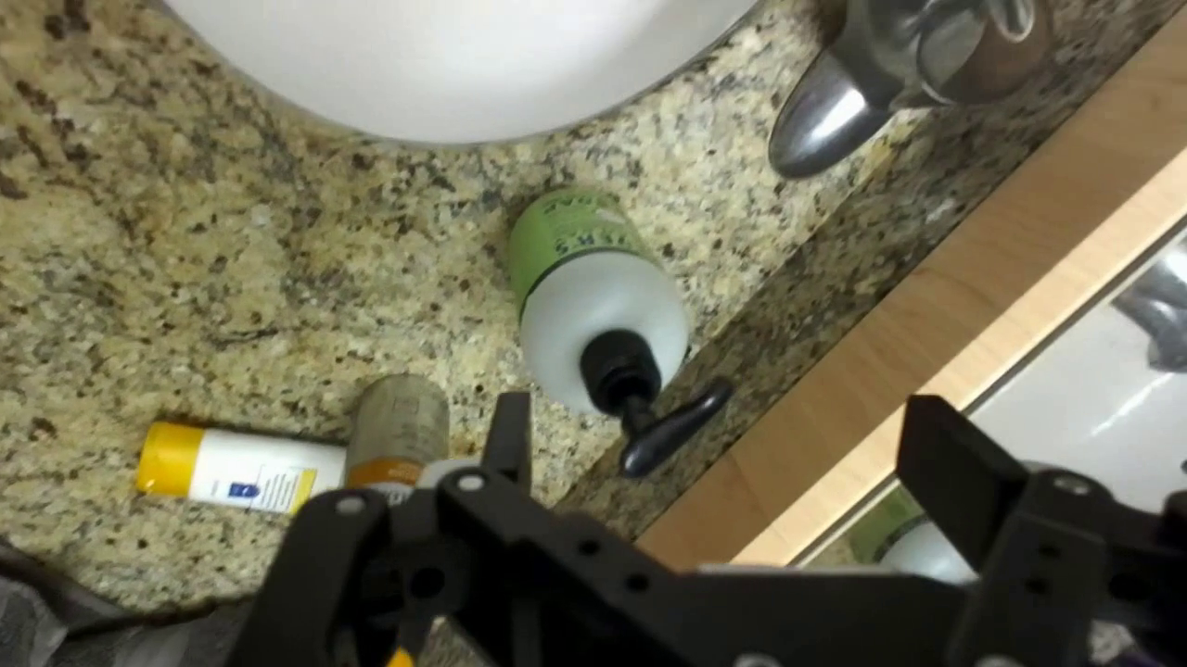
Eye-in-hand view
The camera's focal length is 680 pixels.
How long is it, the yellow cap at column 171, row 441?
I make the yellow cap at column 171, row 441 about 39 mm.

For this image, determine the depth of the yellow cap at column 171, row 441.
Looks like 354 mm.

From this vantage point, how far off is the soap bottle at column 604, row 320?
Maybe 244 mm.

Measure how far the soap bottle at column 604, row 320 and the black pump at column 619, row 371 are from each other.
About 22 mm apart.

